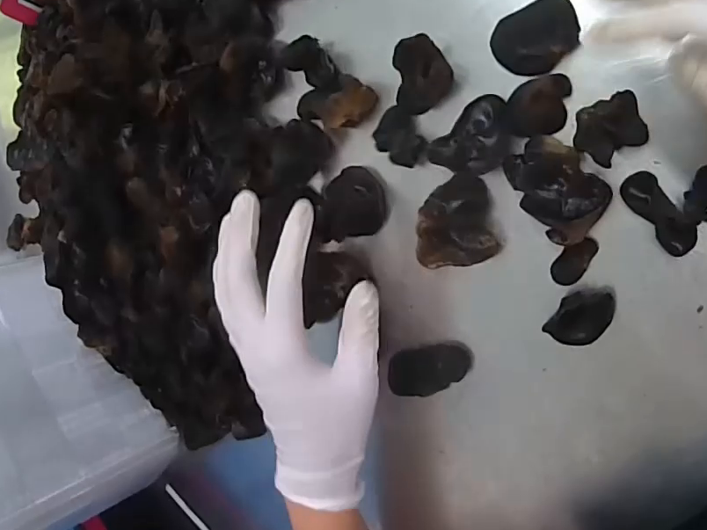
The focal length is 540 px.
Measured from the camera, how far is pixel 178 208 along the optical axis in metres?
0.37

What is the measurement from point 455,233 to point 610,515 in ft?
0.68

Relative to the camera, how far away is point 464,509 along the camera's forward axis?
1.130 feet

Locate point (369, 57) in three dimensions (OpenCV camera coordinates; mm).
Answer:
(7, -133, 333)

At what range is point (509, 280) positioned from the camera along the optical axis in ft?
0.98

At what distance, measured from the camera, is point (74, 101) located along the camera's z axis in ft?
1.23

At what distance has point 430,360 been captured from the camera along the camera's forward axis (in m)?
0.32

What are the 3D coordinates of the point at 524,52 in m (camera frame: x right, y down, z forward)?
(0.089, -0.114, 0.262)

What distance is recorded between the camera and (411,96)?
0.30m

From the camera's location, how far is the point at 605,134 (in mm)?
241

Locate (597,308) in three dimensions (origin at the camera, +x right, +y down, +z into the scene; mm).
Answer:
(128, 25, 265)

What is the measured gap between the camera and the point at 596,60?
24.9 cm

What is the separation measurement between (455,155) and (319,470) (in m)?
0.20

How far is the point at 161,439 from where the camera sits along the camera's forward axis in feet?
1.55
